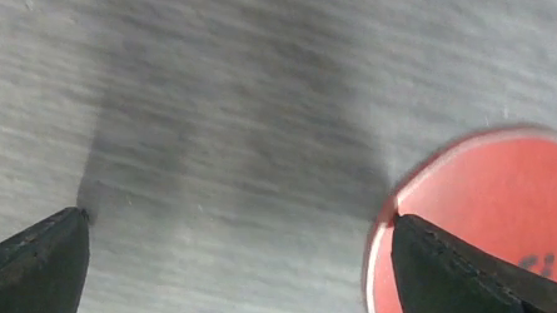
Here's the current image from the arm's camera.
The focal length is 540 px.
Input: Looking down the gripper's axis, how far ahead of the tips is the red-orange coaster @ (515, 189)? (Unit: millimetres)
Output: 12
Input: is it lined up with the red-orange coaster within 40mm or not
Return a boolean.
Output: false
